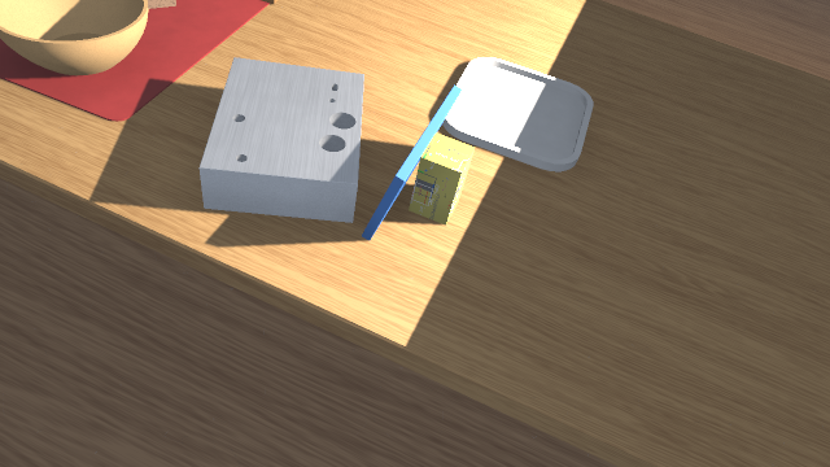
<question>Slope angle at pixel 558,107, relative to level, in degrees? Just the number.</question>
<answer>0</answer>
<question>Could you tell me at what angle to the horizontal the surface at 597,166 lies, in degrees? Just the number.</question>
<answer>0</answer>
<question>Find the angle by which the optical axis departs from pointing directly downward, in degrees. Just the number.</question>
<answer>43</answer>
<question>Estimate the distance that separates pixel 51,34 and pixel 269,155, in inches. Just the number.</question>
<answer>13.3</answer>
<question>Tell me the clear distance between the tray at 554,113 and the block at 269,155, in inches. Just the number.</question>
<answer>3.7</answer>
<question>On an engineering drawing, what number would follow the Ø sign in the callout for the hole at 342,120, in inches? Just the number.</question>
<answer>1.0</answer>
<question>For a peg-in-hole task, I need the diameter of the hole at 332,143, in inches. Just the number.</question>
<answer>1.0</answer>
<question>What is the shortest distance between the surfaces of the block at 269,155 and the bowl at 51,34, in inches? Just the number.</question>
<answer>4.0</answer>
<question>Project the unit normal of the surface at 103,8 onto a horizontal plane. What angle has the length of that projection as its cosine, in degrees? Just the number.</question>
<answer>35</answer>
